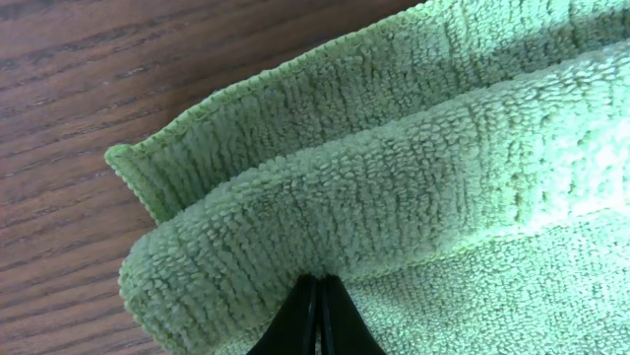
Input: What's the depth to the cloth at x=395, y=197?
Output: About 3.1 in
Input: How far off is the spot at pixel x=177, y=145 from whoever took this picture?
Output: About 3.4 in
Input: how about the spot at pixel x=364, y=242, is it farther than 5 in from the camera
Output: No
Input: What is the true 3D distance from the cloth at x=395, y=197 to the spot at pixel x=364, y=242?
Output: About 0.6 in
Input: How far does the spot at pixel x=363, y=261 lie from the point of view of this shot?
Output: About 3.5 in
